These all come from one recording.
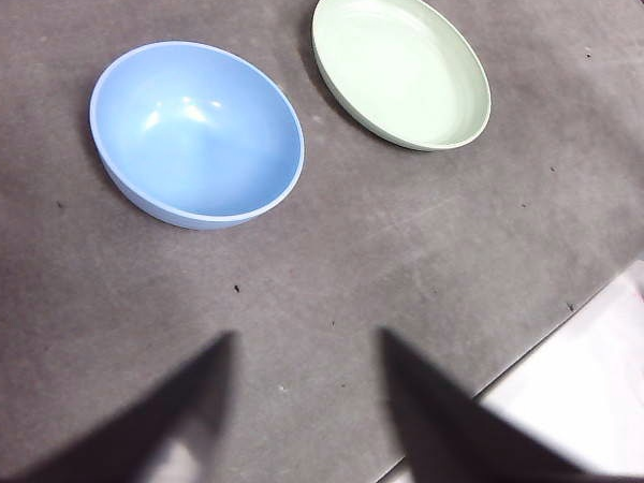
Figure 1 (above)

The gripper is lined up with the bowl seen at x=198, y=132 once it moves 8.3 cm to the left and 0.9 cm up.
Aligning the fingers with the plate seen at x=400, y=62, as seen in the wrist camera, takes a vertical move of 5.2 cm up.
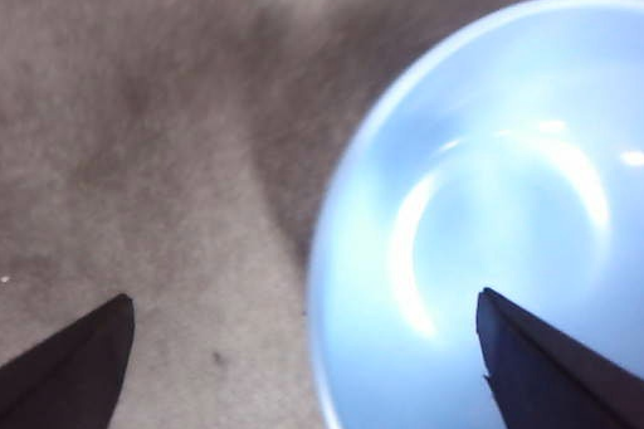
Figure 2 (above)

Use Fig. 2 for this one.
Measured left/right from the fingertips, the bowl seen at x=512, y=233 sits 6.0 cm to the right.
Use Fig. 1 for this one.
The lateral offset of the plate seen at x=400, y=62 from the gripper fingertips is 9.4 cm to the right.
